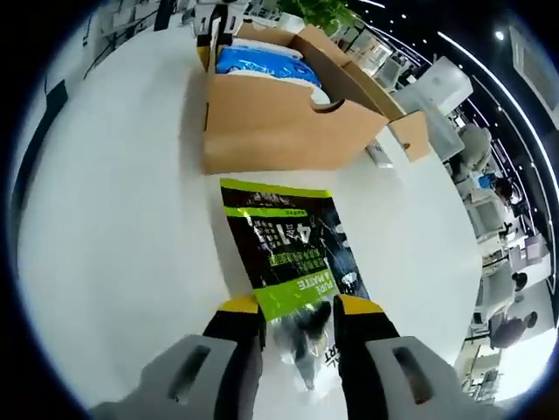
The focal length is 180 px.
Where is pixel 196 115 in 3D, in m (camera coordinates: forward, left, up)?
(0.166, 0.105, 0.110)

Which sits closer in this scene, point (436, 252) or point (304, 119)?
point (304, 119)

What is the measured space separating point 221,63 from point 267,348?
10.66 inches

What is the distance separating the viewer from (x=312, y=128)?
0.135 m

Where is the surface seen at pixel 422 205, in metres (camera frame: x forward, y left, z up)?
(0.303, -0.266, 0.016)

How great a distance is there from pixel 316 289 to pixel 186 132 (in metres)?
0.187

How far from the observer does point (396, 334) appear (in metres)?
0.060

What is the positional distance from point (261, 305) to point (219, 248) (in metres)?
0.052

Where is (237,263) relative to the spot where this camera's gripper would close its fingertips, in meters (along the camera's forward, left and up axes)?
(-0.001, 0.049, 0.019)

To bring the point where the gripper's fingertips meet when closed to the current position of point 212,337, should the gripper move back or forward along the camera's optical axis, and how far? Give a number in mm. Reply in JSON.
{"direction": "back", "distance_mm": 65}

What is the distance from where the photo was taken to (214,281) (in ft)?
0.375

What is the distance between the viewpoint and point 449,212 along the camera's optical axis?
388 millimetres

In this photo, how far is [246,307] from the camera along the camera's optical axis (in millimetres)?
90

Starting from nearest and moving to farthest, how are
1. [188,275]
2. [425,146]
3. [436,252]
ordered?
1. [188,275]
2. [425,146]
3. [436,252]

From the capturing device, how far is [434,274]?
234 millimetres

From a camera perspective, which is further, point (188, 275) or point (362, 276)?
point (362, 276)

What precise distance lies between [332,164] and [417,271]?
0.650 feet

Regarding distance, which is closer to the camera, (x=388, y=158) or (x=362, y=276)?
(x=362, y=276)

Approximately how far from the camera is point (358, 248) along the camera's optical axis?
184mm

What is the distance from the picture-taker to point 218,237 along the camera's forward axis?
0.129m

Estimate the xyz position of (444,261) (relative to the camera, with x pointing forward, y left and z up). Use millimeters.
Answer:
(267, -311, -97)

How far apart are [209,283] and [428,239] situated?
0.339 m

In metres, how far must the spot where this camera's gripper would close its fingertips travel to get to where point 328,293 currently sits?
0.022

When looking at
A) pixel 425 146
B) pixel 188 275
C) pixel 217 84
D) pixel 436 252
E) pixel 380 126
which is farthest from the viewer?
pixel 436 252

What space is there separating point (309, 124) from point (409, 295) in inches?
9.14

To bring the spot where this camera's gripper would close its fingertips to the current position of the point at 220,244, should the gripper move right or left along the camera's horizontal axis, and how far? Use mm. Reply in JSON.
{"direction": "left", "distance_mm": 62}

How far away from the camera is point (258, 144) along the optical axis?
13.6cm
